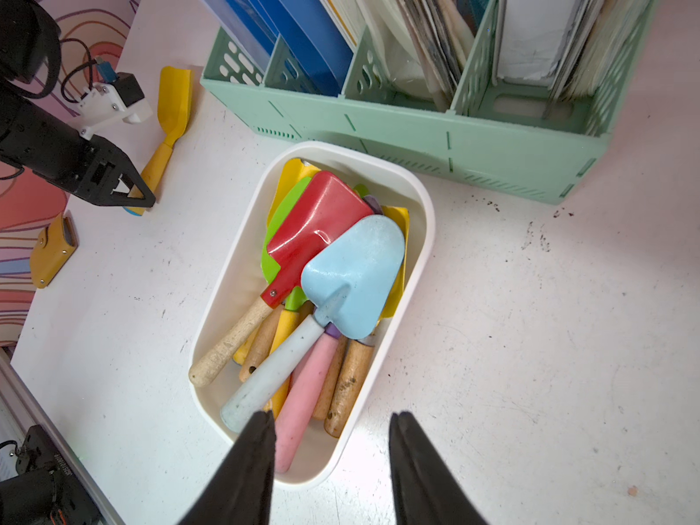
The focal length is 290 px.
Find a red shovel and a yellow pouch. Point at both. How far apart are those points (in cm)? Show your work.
Red shovel: pixel (318, 218), depth ≈ 25.2 cm
Yellow pouch: pixel (53, 250), depth ≈ 49.1 cm
Gap across the image ≈ 45.7 cm
Depth gap = 49.1 - 25.2 = 23.9 cm
Straight-line distance = √(gap across the image² + depth gap²) = √(45.7² + 23.9²) = 51.6 cm
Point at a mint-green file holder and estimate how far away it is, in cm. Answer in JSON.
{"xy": [409, 131], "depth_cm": 21.9}
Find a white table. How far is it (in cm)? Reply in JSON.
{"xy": [568, 340], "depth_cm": 21.7}
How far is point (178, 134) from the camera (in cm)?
42.1
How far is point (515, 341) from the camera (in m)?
0.230
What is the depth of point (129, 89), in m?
0.358
